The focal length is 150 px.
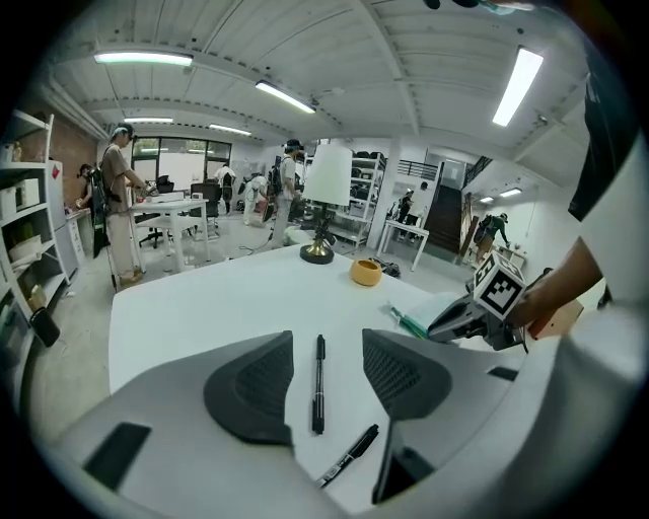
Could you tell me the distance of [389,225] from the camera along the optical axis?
2.839 m

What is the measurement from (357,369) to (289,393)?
0.356ft

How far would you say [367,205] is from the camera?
9.348 feet

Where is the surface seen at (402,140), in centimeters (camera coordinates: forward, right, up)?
(243.7, 157.1, 239.4)

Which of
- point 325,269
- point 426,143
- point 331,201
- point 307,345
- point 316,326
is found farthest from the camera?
point 426,143

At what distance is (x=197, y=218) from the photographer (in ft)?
4.719

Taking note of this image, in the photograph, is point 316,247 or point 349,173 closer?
point 349,173

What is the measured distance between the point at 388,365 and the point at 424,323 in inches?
13.16

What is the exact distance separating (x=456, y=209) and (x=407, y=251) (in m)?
2.455

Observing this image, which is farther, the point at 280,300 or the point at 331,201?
the point at 331,201

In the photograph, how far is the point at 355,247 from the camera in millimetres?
3094

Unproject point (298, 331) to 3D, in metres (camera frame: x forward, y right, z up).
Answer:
(0.257, -0.046, -0.133)

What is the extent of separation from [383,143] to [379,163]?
1.213 m

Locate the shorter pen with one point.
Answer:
(349, 457)

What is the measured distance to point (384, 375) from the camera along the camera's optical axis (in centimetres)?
6.9

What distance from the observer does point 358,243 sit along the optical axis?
3.129m

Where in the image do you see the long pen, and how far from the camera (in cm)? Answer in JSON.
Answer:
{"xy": [318, 383], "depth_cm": 17.4}

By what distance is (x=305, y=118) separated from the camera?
9.289 ft

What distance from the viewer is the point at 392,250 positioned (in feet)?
10.633
